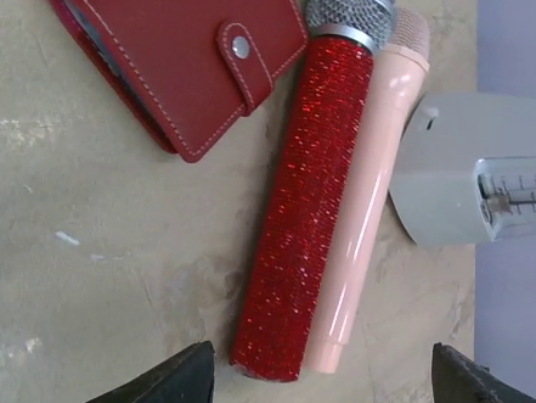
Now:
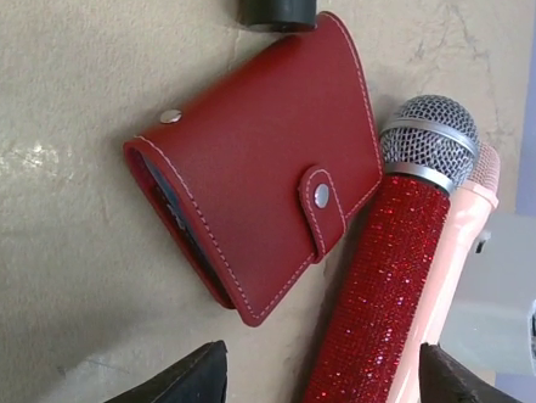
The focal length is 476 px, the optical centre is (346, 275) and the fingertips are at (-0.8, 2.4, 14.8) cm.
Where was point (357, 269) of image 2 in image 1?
[295, 129]
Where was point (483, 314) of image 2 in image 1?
[432, 182]
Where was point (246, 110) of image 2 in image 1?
out of view
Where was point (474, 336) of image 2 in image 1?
[428, 207]
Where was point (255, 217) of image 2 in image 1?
[178, 61]
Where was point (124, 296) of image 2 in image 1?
[73, 131]
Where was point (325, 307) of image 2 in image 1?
[271, 168]
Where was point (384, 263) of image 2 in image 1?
[318, 121]
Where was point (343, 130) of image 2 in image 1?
out of view
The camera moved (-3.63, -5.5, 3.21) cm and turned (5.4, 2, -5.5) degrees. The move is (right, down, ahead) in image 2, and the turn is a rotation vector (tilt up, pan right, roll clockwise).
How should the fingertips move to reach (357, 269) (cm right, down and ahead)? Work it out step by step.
Same point in image 1: (295, 129)
Lens distortion: small
Without the rotation = (295, 129) rotated by (-5.4, -2, 5.5) degrees = (291, 171)
Disparity in y = 171 − 269 = -98 px
Pixels from centre = 171 − 275 = -104 px
Depth = (focal length × move down − pixels from centre × move ahead) / disparity = (476 × (-5.5) − (-104) × 3.21) / (-98) = (-2618 − (-333.84)) / (-98) = -2284.16 / (-98) = 23.3 cm
Right of the camera = (x − centre x) × depth / focal length = (357 − 346) × 23.3 / 476 = 0.5 cm
Down from the camera = (y − centre y) × depth / focal length = (269 − 275) × 23.3 / 476 = -0.3 cm
Offset = (right, down, depth) − fingertips = (0.5, -0.3, 23.3) − (-0.8, 2.4, 14.8) = (1.3, -2.7, 8.5) cm
Between the fingers? no
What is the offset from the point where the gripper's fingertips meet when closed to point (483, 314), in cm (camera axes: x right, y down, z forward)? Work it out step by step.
Same point in image 1: (432, 182)
Lens distortion: small
Without the rotation = (432, 182) rotated by (-5.4, -2, 5.5) degrees = (420, 236)
Disparity in y = 236 − 314 = -78 px
Pixels from centre = 236 − 275 = -39 px
Depth = (focal length × move down − pixels from centre × move ahead) / disparity = (476 × (-5.5) − (-39) × 3.21) / (-78) = (-2618 − (-125.19)) / (-78) = -2492.81 / (-78) = 32.0 cm
Right of the camera = (x − centre x) × depth / focal length = (483 − 346) × 32.0 / 476 = 9.2 cm
Down from the camera = (y − centre y) × depth / focal length = (314 − 275) × 32.0 / 476 = 2.6 cm
Offset = (right, down, depth) − fingertips = (9.2, 2.6, 32.0) − (-0.8, 2.4, 14.8) = (10.0, 0.2, 17.2) cm
Between the fingers? no
